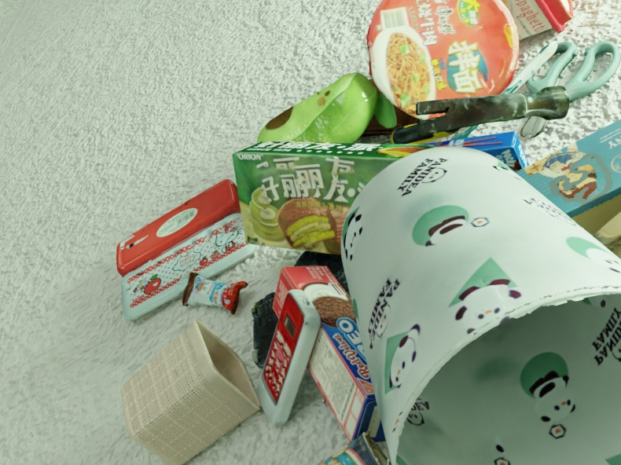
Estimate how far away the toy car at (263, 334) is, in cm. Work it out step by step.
Opposite edges: (260, 299), (263, 367)
Actual span ≈ 7.5 cm
Span in the image = √((263 − 260)² + (367 − 299)²) = 68 px
Focal length ≈ 720 px
Depth = focal length × actual span ÷ span in the image = 720 × 7.5 ÷ 68 = 79.4 cm
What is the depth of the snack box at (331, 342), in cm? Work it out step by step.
Opposite edges: (285, 266), (285, 420)
Actual span ≈ 15.0 cm
Span in the image = 420 − 266 = 154 px
Depth = focal length × actual span ÷ span in the image = 720 × 15.0 ÷ 154 = 70.1 cm
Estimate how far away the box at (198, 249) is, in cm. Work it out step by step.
Opposite edges: (120, 282), (241, 216)
Actual span ≈ 18.8 cm
Span in the image = √((241 − 120)² + (282 − 216)²) = 138 px
Depth = focal length × actual span ÷ span in the image = 720 × 18.8 ÷ 138 = 98.1 cm
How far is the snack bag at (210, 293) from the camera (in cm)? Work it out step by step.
Opposite edges: (184, 288), (239, 298)
Actual span ≈ 6.9 cm
Span in the image = √((239 − 184)² + (298 − 288)²) = 56 px
Depth = focal length × actual span ÷ span in the image = 720 × 6.9 ÷ 56 = 88.7 cm
